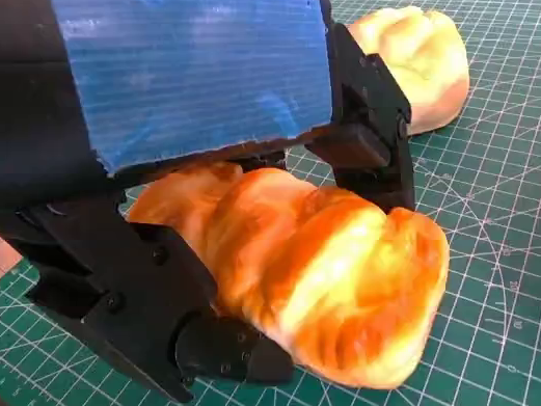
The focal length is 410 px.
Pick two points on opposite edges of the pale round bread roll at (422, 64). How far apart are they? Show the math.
Real size: about 6.6 cm
Edge pixels: (390, 8), (454, 118)
Size in the image = sqrt((454 - 390)^2 + (118 - 8)^2) = 127 px
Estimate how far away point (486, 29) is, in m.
0.28
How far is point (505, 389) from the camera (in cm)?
13.0
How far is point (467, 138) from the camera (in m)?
0.21
